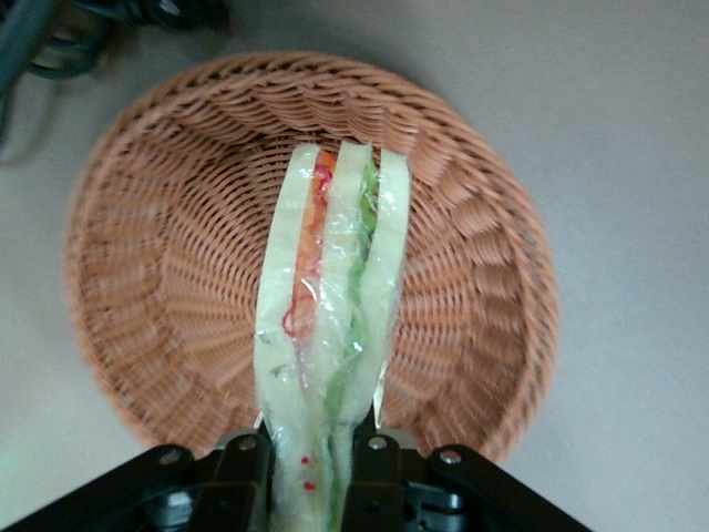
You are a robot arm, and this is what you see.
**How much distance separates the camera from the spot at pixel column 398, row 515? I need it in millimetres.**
Approx. 83 millimetres.

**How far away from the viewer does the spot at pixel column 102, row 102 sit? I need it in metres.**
Approx. 0.282 metres.

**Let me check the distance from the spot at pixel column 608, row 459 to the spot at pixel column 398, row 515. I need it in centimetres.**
Approx. 29.3 centimetres.

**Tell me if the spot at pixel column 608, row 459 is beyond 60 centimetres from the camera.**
No.

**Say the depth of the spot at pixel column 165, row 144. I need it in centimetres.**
Approx. 24.3 centimetres.

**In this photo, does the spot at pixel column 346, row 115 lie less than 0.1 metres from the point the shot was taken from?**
No.

